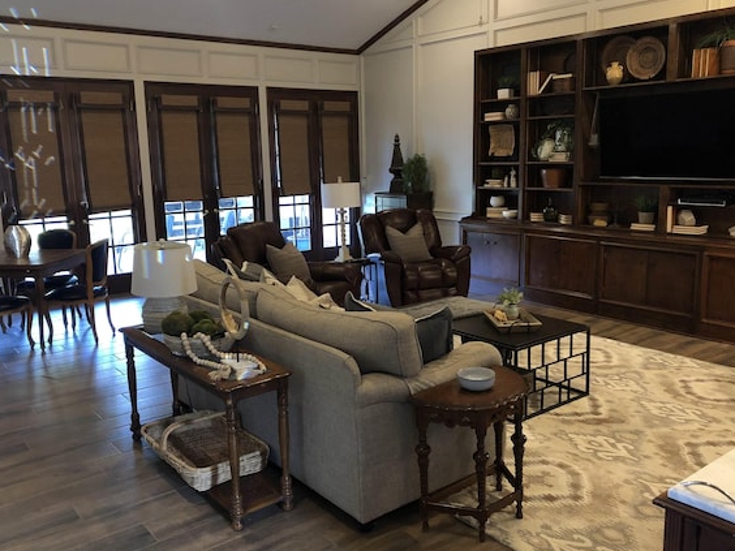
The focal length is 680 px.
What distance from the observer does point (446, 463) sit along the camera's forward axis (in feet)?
10.2

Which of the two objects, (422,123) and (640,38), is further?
(422,123)

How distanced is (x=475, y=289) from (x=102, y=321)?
13.1 feet

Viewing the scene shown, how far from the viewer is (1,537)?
299 centimetres

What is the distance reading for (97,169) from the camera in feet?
25.3

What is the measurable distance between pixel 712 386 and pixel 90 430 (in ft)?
13.2

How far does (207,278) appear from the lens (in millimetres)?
4080

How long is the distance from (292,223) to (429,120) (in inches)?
91.3

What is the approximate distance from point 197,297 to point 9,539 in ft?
5.24

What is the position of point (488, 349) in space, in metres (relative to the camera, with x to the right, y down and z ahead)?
(0.58, 0.36, 3.30)

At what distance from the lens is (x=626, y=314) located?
631 centimetres

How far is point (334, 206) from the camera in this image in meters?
6.62

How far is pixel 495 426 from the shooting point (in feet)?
10.1

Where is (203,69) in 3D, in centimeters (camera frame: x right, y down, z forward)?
(-198, -249, 830)

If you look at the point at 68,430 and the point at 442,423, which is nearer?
the point at 442,423

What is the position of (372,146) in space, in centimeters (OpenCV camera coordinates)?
(6, -184, 979)

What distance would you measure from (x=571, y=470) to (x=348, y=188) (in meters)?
3.90

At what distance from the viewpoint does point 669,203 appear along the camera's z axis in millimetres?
6173

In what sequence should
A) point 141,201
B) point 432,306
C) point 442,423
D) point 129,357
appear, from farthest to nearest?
point 141,201, point 432,306, point 129,357, point 442,423

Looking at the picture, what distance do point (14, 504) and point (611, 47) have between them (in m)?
6.18

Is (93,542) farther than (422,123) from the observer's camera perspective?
No

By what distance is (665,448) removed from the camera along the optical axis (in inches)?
145

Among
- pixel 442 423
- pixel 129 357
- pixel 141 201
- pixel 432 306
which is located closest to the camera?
pixel 442 423
